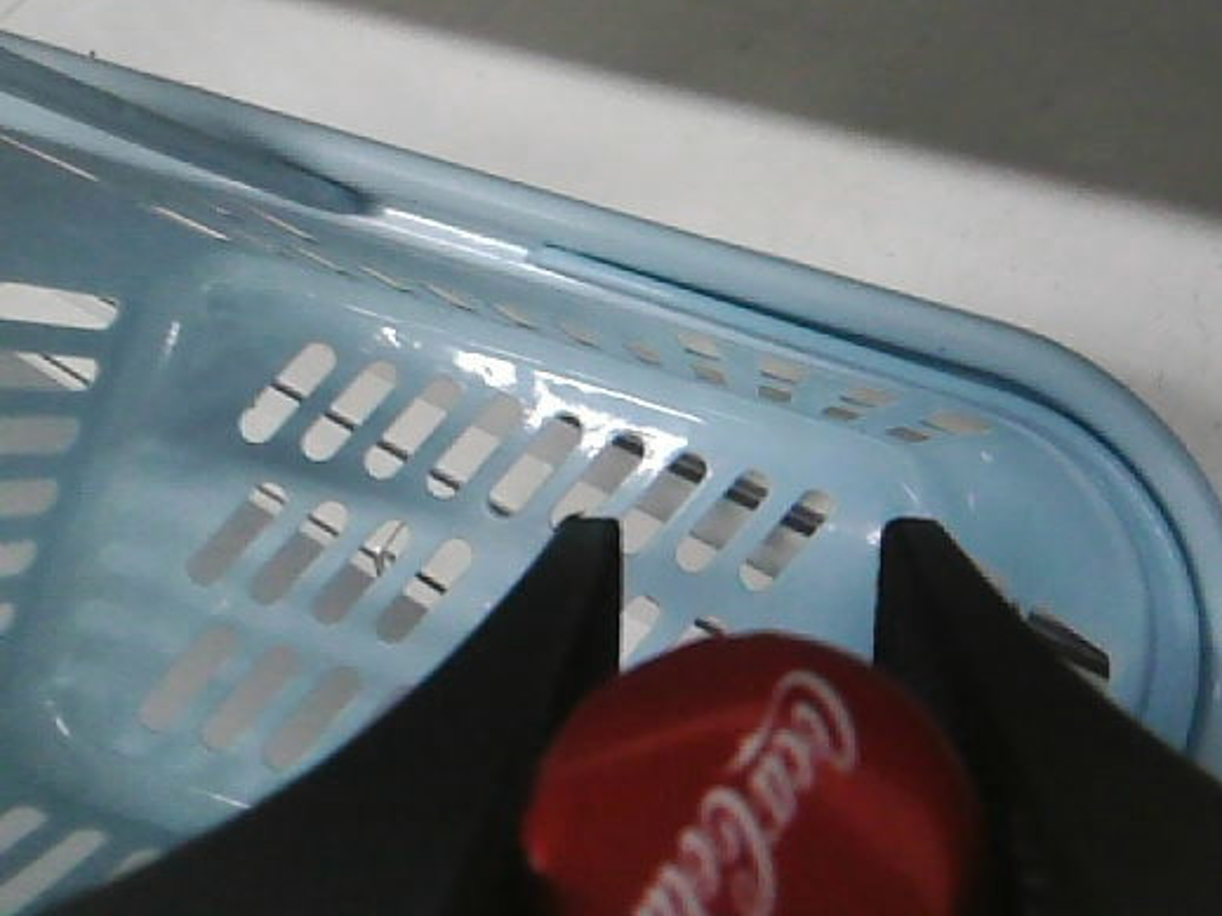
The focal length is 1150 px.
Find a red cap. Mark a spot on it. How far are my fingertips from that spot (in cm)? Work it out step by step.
Where the fingertips would meet: pixel (754, 602), depth ≈ 12.0 cm
Red cap: pixel (749, 775), depth ≈ 7.2 cm
Ahead = object depth - fingertip depth = 7.2 - 12.0 = -4.8 cm
Right of the fingertips ≈ 0.0 cm
Down from the fingertips ≈ -0.2 cm
Straight-line distance = √(ahead² + right² + down²) = √((-4.8)² + 0.0² + (-0.2)²) = 4.8 cm
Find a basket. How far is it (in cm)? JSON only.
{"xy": [321, 373], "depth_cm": 34.1}
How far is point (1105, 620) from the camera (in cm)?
16.6
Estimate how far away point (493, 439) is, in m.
0.327
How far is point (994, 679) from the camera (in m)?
0.086
